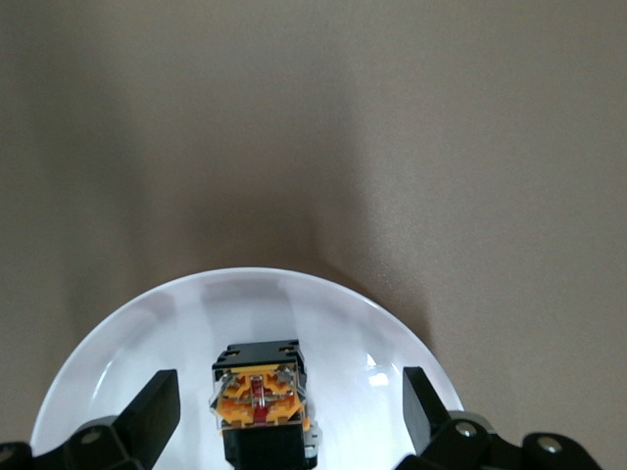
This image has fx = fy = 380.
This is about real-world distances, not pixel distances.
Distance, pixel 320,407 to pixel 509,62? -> approx. 173 mm
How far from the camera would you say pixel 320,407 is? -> approx. 167 mm
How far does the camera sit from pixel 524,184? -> approx. 167 mm
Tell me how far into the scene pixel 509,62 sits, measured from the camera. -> approx. 165 mm
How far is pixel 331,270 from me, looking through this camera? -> approx. 170 mm
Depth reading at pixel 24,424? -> approx. 173 mm
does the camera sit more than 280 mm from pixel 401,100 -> no
